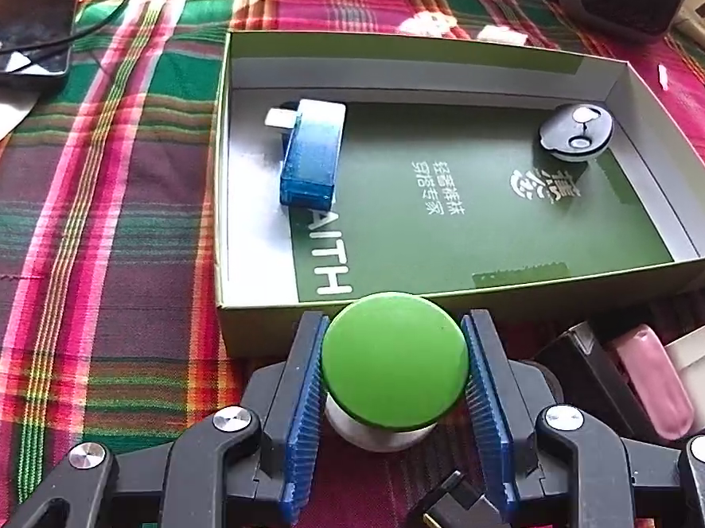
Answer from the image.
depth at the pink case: 0.159 m
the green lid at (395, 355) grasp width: 0.032 m
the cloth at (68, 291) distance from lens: 0.154 m
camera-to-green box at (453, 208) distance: 0.217 m
